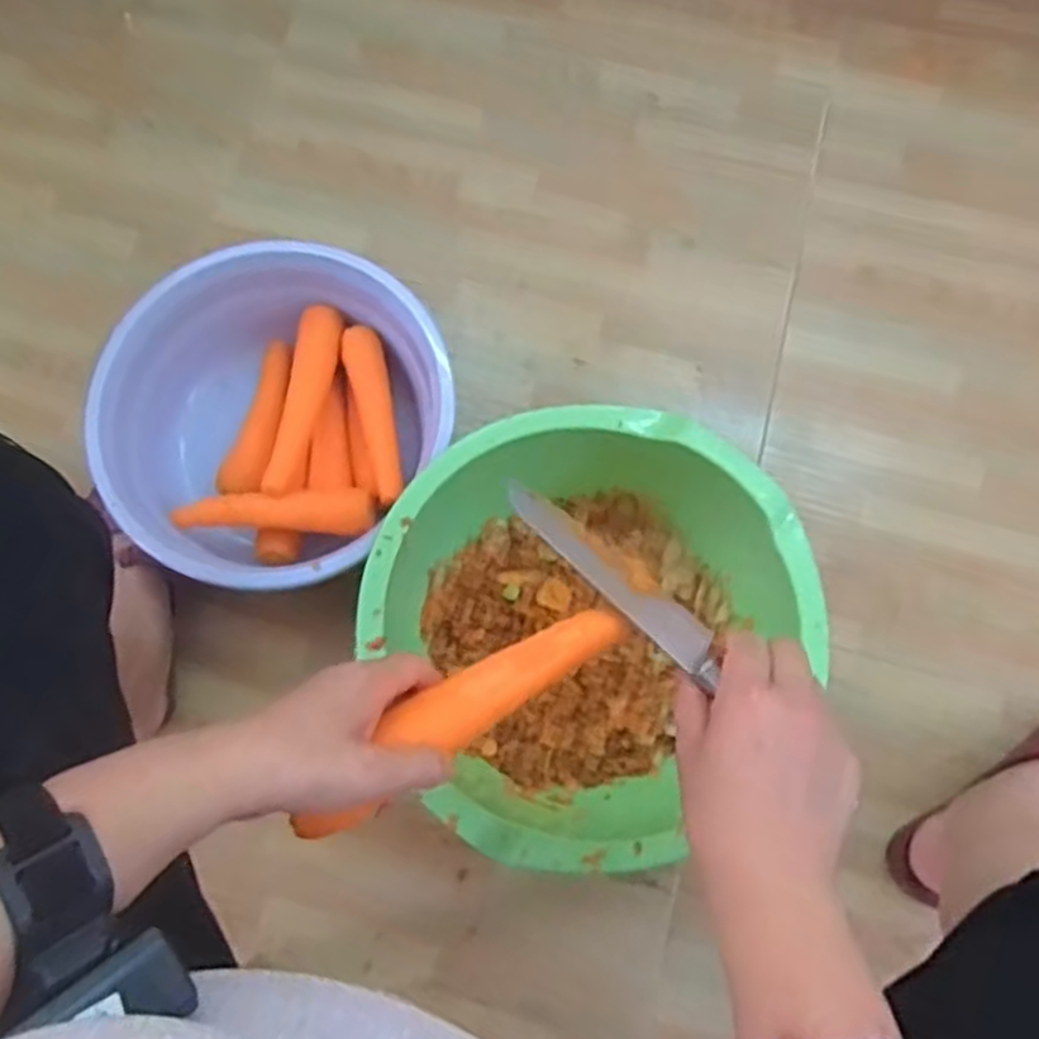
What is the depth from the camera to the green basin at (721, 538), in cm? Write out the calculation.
Edge pixels: (352, 648), (829, 645)
Real size across the line of sight ≈ 38.2 cm
Size in the image = sqrt((829 - 352)^2 + (648 - 645)^2) = 477 px
Focal length ≈ 880 px
Depth = focal length * real size / size in the image = 880 * 38.2 / 477 = 70.5 cm
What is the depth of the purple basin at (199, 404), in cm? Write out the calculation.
Edge pixels: (83, 413), (456, 413)
Real size across the line of sight ≈ 32.5 cm
Size in the image = 456 - 83 = 373 px
Depth = focal length * real size / size in the image = 880 * 32.5 / 373 = 76.7 cm
